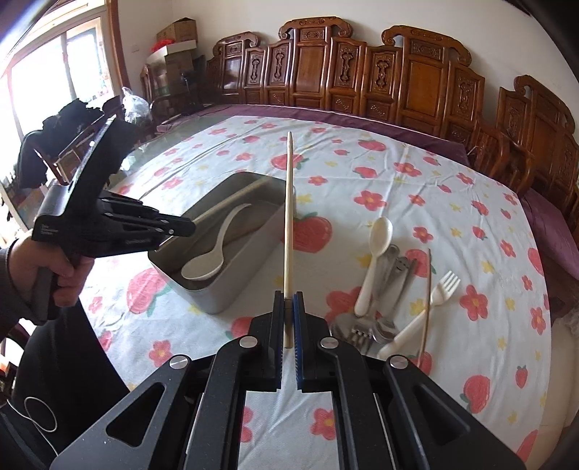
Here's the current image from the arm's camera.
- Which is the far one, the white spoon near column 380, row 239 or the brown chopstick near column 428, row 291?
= white spoon
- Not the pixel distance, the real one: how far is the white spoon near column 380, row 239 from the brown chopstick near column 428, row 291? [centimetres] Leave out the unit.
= 10.2
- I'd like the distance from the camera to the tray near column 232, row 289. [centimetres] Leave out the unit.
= 24.0
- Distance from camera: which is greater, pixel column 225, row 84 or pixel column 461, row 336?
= pixel column 225, row 84
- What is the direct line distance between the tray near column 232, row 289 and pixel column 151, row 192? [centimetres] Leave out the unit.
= 37.5
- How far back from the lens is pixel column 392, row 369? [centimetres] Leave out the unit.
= 6.3
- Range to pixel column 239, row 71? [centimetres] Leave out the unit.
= 133.6
